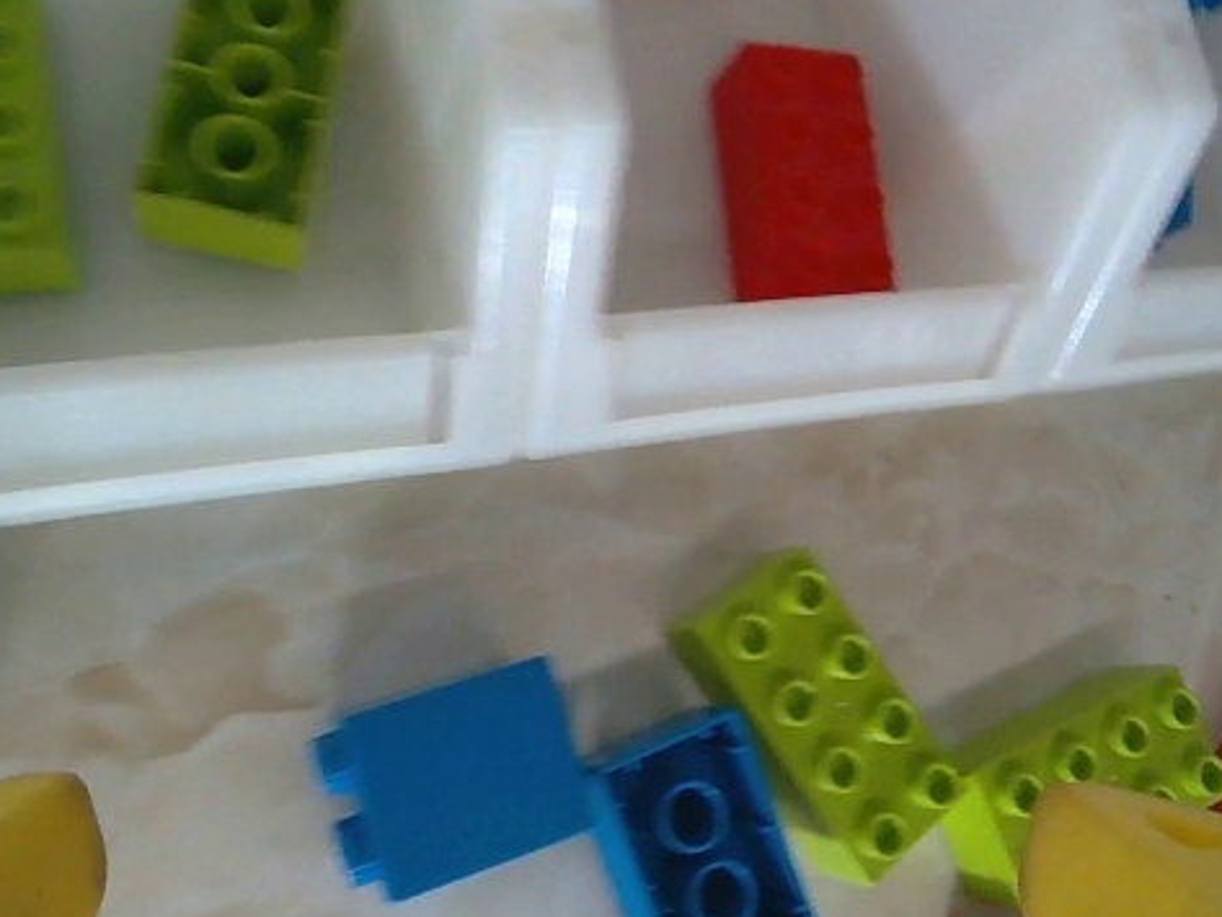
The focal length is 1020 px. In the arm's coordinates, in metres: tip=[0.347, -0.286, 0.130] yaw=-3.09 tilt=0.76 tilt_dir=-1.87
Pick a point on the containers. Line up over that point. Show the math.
Containers: pixel (523, 386)
Spot straight below the gripper: (406, 781)
Offset right in the image ≈ 0.016 m
Offset up in the image ≈ 0.067 m
Image right, in the arm's axes = (cos(yaw), sin(yaw)) = (cos(-3.09), sin(-3.09)) = (-0.999, -0.052)
Image up, in the arm's axes = (-sin(yaw), cos(yaw)) = (0.052, -0.999)
Move = offset right * image right + offset up * image up = 0.016 * (-0.999, -0.052) + 0.067 * (0.052, -0.999) = (-0.013, -0.068) m
Target = tip + move = (0.347, -0.286) + (-0.013, -0.068) = (0.334, -0.354) m
Length of the move = sqrt((-0.013)^2 + (-0.068)^2) = 0.069 m
Already lined up (within 0.02 m)? 0.069 >= 0.02, so no
